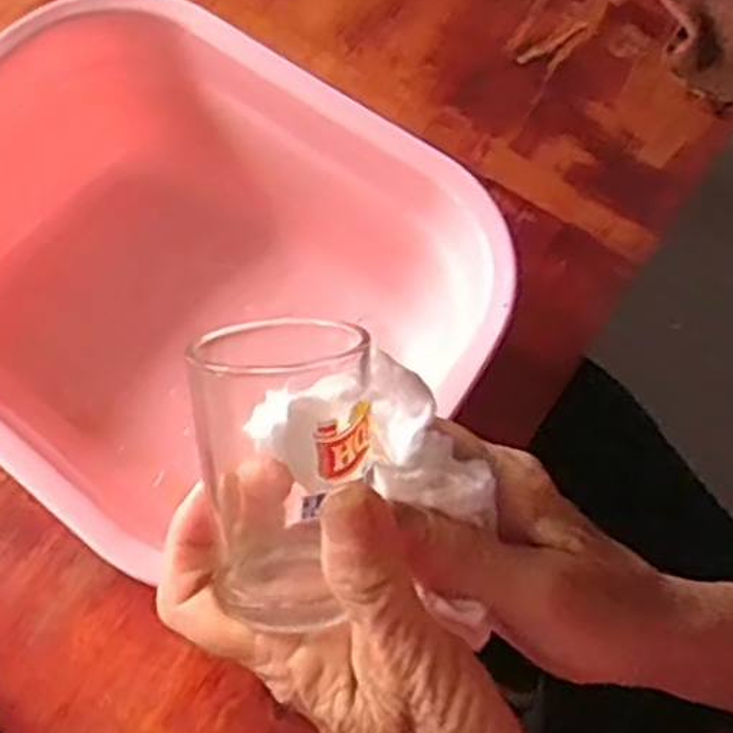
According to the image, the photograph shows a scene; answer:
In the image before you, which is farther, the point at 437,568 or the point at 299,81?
the point at 299,81

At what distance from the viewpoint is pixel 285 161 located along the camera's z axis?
49.9cm

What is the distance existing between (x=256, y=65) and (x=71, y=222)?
143 mm

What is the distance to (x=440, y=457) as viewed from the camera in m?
0.291

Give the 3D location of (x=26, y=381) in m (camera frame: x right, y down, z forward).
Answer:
(-0.180, 0.008, 0.481)

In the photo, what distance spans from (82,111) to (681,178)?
0.362 m

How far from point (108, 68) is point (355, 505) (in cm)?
35.2

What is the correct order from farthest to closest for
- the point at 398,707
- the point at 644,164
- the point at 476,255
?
the point at 644,164 → the point at 476,255 → the point at 398,707

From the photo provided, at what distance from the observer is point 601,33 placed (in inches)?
24.38

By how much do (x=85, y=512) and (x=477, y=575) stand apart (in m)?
0.171

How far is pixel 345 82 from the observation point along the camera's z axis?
1.893 feet

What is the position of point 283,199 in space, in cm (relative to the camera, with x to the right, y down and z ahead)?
(-4.7, -9.5, 51.8)

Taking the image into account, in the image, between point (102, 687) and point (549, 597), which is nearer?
point (549, 597)

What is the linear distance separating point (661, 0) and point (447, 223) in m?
0.297

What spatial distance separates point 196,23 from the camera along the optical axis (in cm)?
46.6

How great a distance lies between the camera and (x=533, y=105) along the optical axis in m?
0.600

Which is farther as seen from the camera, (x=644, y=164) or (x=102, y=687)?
(x=644, y=164)

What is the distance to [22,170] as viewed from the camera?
0.494 m

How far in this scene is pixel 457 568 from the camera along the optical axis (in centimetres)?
28.0

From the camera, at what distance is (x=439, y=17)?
60.9 centimetres

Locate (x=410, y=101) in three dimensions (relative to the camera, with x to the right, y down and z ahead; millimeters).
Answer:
(28, -169, 581)

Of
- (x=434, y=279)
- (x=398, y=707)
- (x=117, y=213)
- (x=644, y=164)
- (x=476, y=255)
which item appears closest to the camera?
(x=398, y=707)

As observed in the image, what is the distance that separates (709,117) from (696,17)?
0.251 ft
